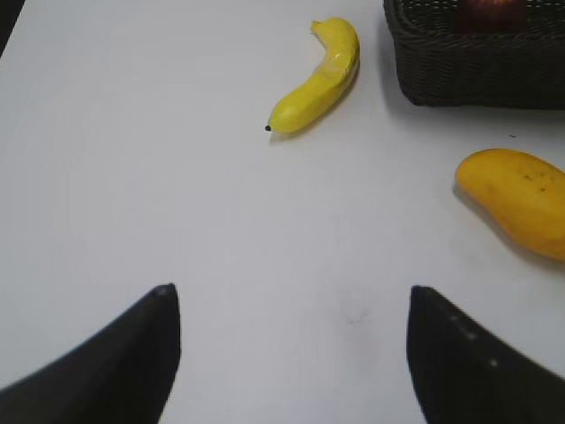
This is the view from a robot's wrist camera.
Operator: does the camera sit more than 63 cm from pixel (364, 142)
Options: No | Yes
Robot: No
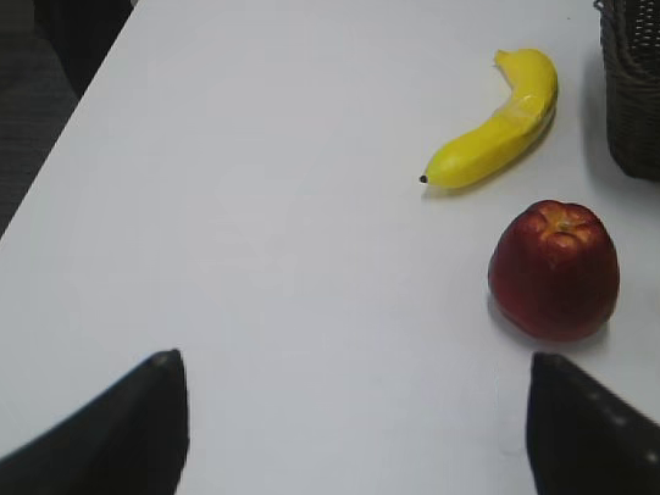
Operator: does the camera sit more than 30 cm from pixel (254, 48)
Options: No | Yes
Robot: Yes
